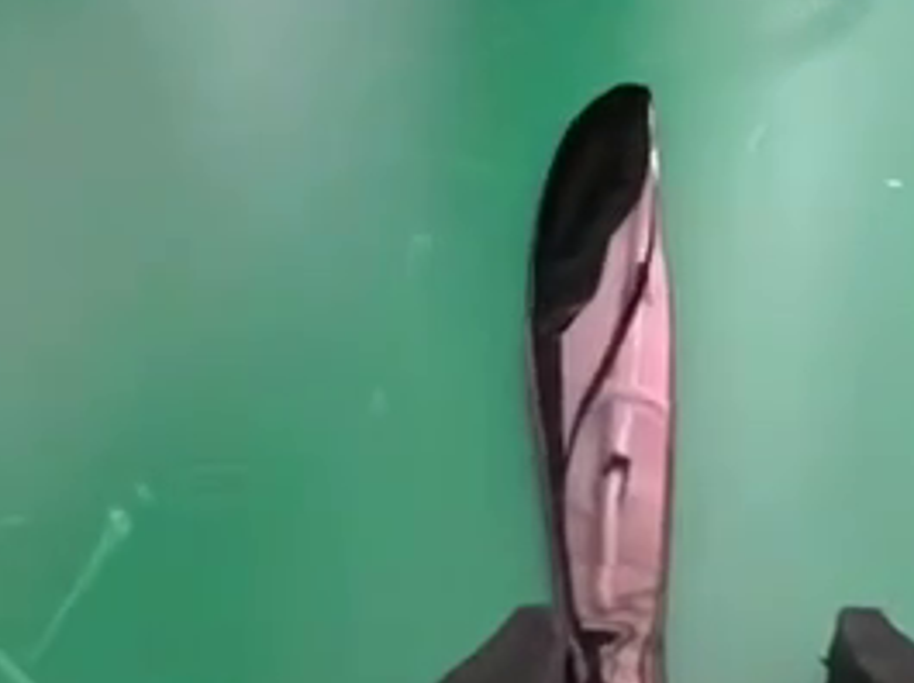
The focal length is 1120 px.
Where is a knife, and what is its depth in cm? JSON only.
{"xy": [605, 367], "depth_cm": 11.4}
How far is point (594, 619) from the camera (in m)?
0.102
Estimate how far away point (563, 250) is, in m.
0.121
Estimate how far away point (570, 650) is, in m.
0.101
